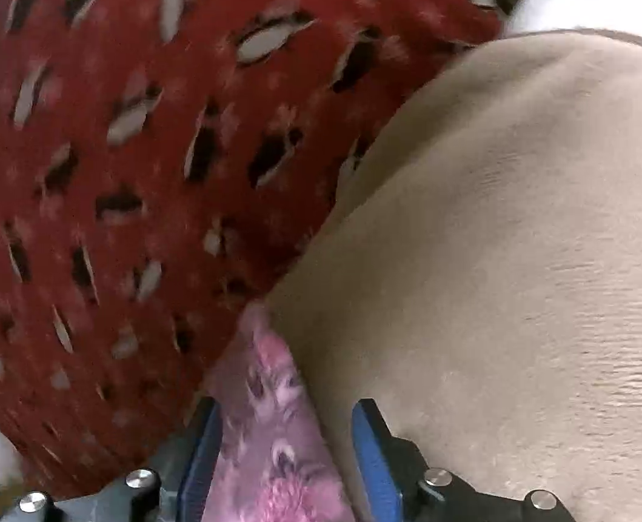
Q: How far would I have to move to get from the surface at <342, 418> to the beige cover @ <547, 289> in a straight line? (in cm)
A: Around 10.3 cm, point to point.
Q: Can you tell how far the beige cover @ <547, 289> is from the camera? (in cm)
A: The depth is 10.8 cm.
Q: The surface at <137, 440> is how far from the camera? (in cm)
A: About 41.1 cm.
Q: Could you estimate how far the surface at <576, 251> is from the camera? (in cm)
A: About 10.3 cm from the camera.
